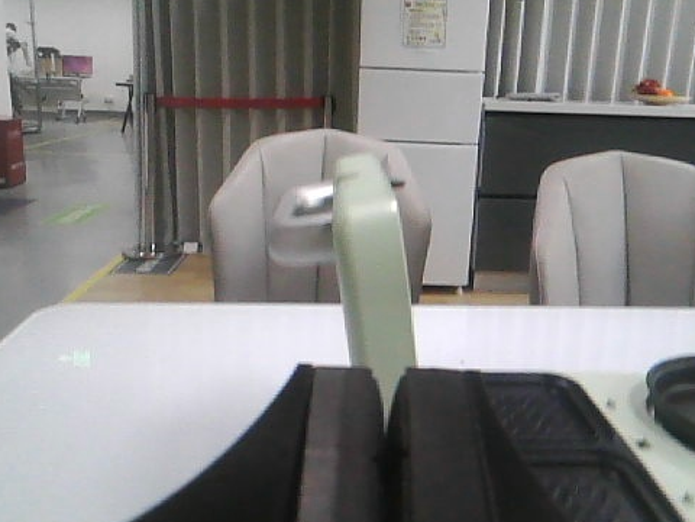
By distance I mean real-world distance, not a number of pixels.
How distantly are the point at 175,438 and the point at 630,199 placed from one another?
1125 mm

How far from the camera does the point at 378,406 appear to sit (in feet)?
0.345

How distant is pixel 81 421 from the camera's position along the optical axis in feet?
2.100

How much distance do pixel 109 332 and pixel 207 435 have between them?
0.929 ft

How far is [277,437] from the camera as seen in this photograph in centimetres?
9.3

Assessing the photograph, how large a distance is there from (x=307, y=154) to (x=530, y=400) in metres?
1.131

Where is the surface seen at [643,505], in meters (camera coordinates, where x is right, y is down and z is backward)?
(0.181, 0.149, -0.427)

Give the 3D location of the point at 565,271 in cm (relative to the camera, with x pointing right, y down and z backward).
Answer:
(42.3, 2.1, -135.8)

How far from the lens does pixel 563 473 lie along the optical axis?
0.463m

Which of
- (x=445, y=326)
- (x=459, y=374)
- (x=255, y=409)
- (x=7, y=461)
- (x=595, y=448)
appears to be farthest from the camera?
(x=445, y=326)

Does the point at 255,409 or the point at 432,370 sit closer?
the point at 432,370

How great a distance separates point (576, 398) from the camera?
0.559 meters

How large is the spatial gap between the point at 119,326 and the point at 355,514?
0.832 meters

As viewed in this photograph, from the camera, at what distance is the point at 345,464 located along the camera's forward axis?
0.291 feet

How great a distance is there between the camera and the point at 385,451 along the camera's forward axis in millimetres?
96

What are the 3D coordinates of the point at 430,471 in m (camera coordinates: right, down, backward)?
(0.010, 0.025, -0.085)

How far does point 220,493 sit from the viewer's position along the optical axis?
0.079 meters

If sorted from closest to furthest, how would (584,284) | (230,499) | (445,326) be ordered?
(230,499), (445,326), (584,284)

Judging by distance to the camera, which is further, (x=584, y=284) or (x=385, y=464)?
(x=584, y=284)

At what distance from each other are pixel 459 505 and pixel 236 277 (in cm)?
151.0

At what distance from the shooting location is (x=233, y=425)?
63.3cm

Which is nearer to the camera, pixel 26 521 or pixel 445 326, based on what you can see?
pixel 26 521

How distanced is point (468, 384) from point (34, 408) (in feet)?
2.100
